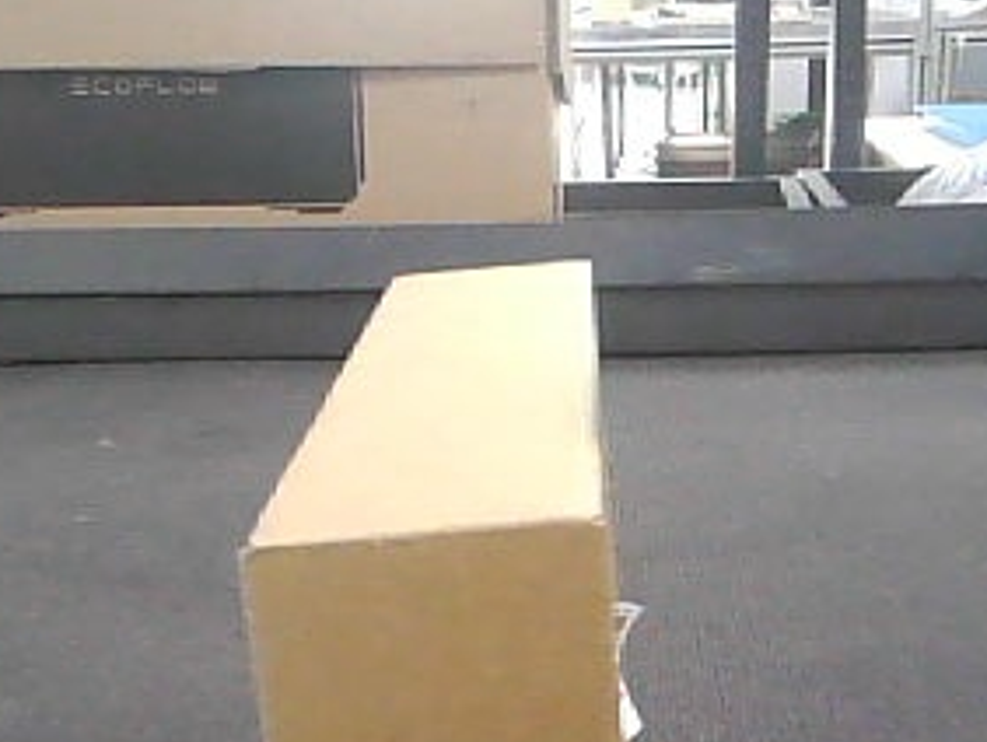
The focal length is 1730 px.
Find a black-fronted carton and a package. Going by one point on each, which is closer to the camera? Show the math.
Black-fronted carton: at (148, 78), depth ~ 100.1 cm
Package: at (442, 589), depth ~ 24.9 cm
Compare the depths: 24.9 < 100.1
Closer: package
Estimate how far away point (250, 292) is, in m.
1.002
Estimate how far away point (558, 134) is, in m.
1.014
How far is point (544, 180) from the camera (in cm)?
101.3
